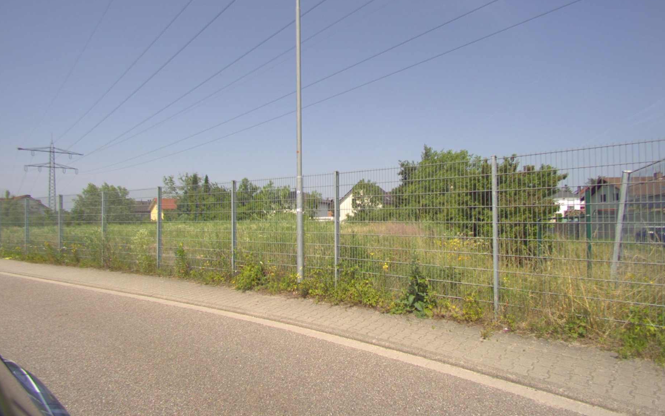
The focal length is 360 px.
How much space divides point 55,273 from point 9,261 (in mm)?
4641

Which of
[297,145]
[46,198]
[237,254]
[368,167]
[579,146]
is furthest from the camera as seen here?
[46,198]

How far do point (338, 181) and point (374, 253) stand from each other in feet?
4.33

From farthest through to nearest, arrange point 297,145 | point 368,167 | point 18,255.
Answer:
point 18,255, point 297,145, point 368,167

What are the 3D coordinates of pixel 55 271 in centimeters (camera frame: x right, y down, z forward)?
(-735, 163, 931)

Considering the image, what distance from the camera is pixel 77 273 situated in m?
8.97

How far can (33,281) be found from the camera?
8.12 meters

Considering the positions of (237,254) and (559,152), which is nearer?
(559,152)

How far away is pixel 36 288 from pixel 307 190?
19.8ft

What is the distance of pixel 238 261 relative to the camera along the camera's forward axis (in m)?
7.50

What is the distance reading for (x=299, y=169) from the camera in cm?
635

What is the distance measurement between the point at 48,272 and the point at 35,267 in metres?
1.45

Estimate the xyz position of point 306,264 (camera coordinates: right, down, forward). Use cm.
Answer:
(-62, 132, 861)

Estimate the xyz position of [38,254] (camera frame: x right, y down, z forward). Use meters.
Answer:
(-9.71, 1.50, 11.58)

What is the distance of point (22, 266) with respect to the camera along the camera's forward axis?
10525 millimetres

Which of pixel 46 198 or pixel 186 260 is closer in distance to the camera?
pixel 186 260

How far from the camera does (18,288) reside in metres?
7.29

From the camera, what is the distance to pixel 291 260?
7802mm

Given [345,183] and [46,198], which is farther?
[46,198]

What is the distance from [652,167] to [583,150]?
1317 mm

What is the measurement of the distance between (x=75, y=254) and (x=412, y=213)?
77.8ft

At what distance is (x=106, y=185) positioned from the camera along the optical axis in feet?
206

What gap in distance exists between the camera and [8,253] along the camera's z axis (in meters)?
12.4
